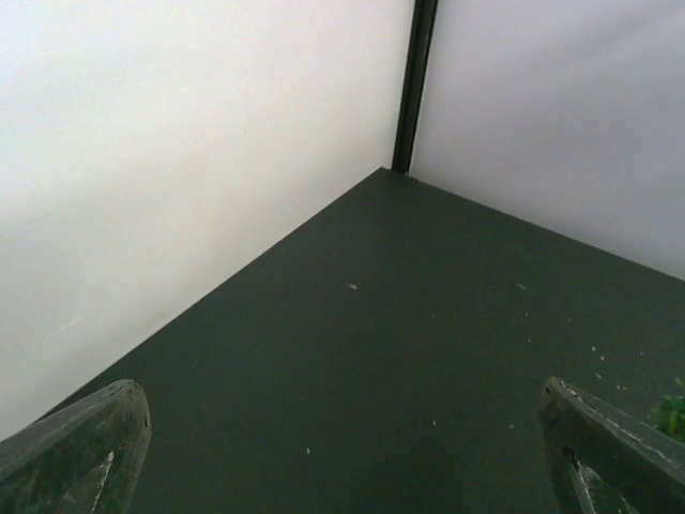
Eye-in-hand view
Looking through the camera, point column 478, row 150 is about 76 centimeters away.
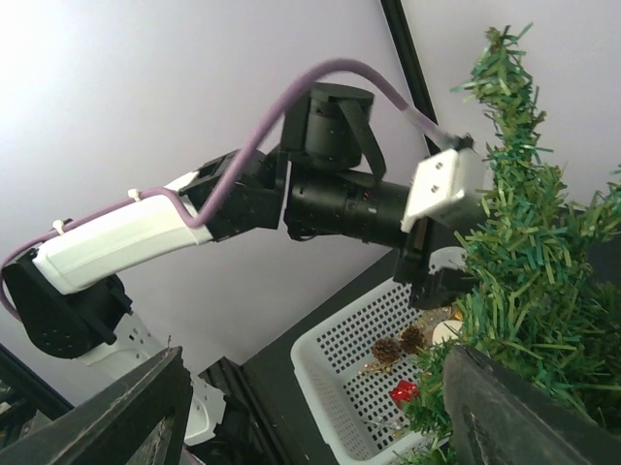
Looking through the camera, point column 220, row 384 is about 80 centimeters away.
